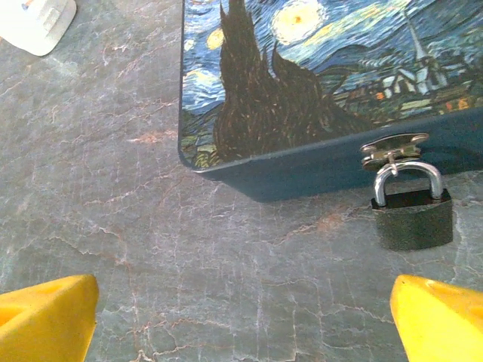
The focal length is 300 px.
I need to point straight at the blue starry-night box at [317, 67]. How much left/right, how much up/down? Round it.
right: 3 cm, up: 6 cm
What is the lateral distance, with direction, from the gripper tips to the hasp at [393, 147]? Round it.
right: 5 cm
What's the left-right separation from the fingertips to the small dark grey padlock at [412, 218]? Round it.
right: 7 cm
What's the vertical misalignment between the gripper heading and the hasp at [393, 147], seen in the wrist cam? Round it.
up: 4 cm
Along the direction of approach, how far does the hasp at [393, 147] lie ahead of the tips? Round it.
3 cm
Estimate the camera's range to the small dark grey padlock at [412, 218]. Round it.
13 cm
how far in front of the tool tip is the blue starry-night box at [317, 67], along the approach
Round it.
5 cm
